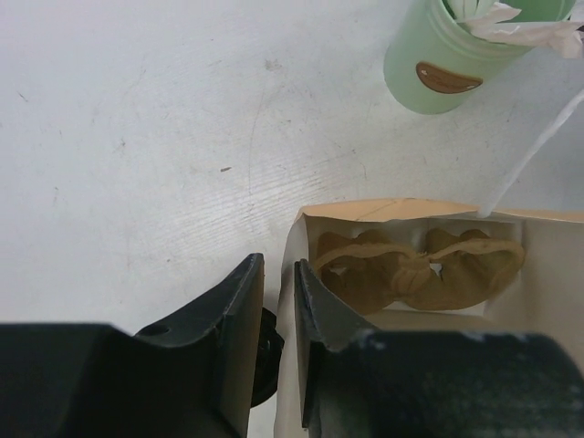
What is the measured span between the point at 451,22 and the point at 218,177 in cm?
26.9

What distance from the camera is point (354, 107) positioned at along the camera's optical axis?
0.405 metres

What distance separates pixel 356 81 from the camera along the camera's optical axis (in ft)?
1.328

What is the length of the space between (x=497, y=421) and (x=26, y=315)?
0.521m

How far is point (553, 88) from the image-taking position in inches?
15.56

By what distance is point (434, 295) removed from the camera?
34.6cm

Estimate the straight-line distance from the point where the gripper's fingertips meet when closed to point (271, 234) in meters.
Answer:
0.260

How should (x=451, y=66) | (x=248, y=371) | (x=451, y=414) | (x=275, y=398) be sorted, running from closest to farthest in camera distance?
(x=451, y=414)
(x=248, y=371)
(x=451, y=66)
(x=275, y=398)

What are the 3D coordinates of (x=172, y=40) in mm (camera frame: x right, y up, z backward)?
(-136, 212, -413)

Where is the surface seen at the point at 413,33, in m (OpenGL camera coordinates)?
(0.105, 0.161, -0.301)

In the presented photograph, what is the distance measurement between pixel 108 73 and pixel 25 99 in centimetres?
10.5

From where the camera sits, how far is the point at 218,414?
0.069 meters

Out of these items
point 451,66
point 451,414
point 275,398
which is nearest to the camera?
point 451,414

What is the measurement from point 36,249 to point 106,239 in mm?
86

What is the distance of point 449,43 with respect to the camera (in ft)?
0.874

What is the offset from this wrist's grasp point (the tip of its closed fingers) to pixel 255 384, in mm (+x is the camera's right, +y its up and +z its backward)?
(-26, -129, -174)

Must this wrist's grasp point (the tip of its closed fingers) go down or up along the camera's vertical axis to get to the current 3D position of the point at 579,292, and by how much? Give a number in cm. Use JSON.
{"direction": "down", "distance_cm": 3.2}

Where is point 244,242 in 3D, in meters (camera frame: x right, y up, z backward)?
(-0.052, -0.022, -0.410)

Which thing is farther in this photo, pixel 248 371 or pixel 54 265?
pixel 54 265

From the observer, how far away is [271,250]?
409 mm

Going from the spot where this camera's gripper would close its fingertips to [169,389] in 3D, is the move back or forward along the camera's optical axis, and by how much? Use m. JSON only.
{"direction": "back", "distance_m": 0.099}

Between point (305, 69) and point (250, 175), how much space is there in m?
0.136

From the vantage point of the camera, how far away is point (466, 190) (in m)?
0.399

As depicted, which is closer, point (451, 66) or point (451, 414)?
point (451, 414)

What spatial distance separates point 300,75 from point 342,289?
0.798ft

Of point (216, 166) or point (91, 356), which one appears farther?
point (216, 166)

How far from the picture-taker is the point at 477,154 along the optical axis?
39.9 centimetres
